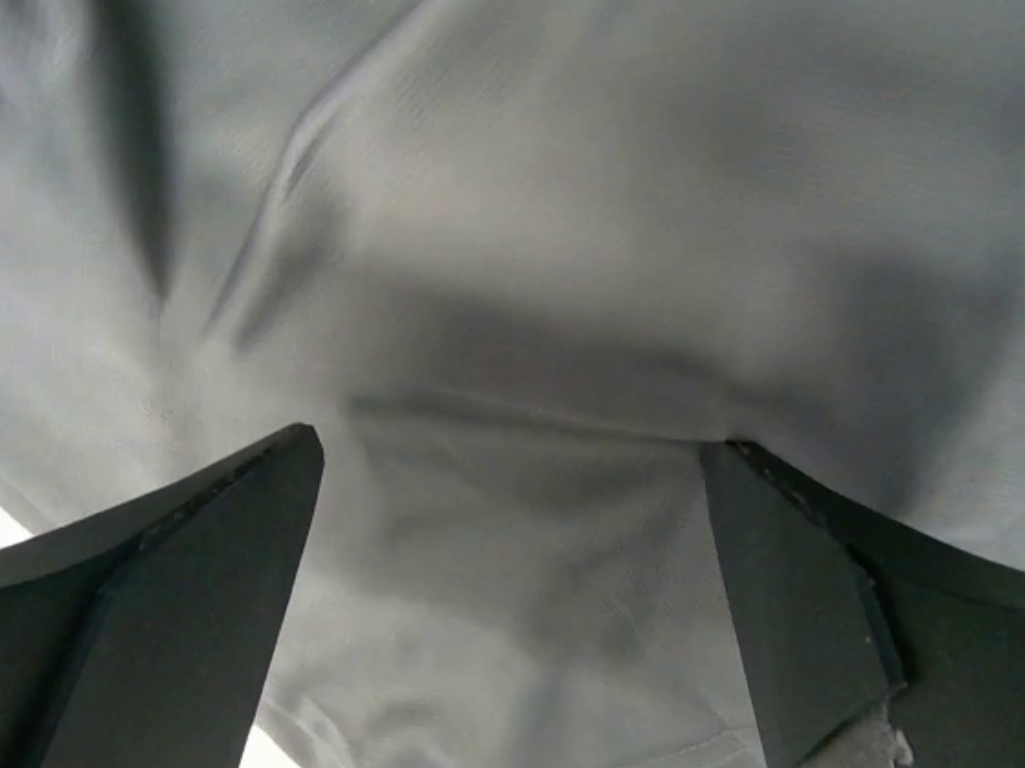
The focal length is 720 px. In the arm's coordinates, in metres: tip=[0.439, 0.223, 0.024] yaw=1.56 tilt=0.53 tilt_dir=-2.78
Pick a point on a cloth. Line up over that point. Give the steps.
Cloth: pixel (531, 203)
Where the gripper would land: (520, 425)
Error right in the image ~ 0.002 m
Error up in the image ~ 0.048 m
Image right, in the arm's axes = (cos(yaw), sin(yaw)) = (cos(1.56), sin(1.56)) = (0.011, 1.000)
Image up, in the arm's axes = (-sin(yaw), cos(yaw)) = (-1.000, 0.011)
Move = error right * image right + error up * image up = 0.002 * (0.011, 1.000) + 0.048 * (-1.000, 0.011) = (-0.048, 0.003) m
Target = tip + move = (0.439, 0.223) + (-0.048, 0.003) = (0.391, 0.226) m
Distance to move = sqrt((-0.048)**2 + 0.003**2) = 0.048 m
Lined up before the move (within 0.02 m)? 0.048 >= 0.02, so no
